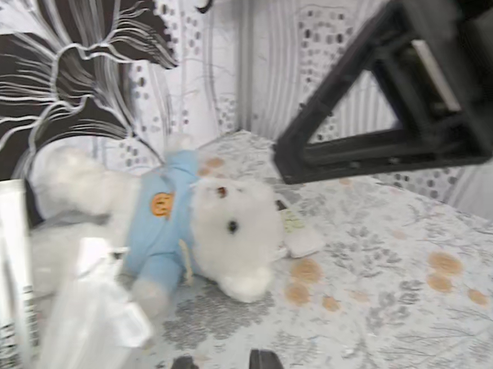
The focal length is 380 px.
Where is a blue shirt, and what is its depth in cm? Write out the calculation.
Location: (158, 260)
Edges: (157, 282), (166, 158)
Span in pixels = sqrt((166 - 157)^2 + (282 - 158)^2) = 124 px
Actual span ≈ 15.1 cm
Distance from the camera = focal length * actual span / span in pixels = 380 * 15.1 / 124 = 46.3 cm
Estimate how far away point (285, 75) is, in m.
0.808
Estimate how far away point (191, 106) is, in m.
0.795
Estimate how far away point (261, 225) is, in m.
0.437
